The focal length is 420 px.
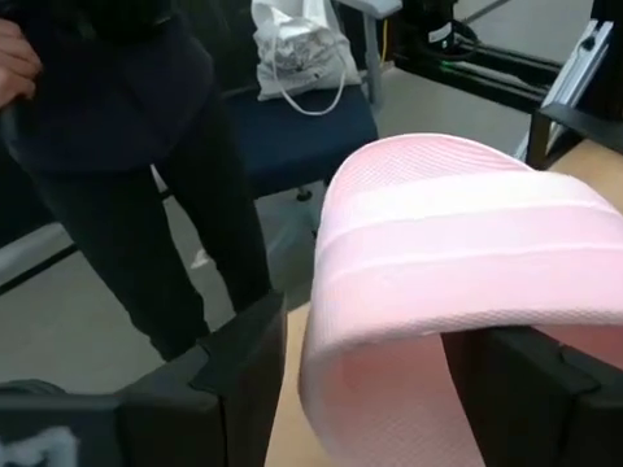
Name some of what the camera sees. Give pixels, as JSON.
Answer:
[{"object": "broad strap", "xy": [464, 234]}]

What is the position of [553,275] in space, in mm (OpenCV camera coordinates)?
(50, 9, 84)

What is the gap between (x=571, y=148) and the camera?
0.399 metres

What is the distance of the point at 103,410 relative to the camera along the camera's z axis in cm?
3.5

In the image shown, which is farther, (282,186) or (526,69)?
(282,186)

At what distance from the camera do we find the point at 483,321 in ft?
0.265

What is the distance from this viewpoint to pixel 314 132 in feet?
3.529

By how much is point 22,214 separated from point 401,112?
74.44 inches

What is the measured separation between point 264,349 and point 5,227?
2450 mm

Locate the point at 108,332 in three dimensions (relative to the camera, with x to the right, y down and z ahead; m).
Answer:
(-0.782, 0.383, 1.627)

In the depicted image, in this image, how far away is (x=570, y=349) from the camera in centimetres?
7.0

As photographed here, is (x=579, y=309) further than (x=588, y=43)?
No

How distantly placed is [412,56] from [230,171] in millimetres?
423

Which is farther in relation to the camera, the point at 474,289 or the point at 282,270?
the point at 282,270

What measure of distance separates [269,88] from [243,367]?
124.0 centimetres

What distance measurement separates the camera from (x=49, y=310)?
5.934ft

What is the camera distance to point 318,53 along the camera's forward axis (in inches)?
43.98

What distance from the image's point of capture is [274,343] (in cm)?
8.7
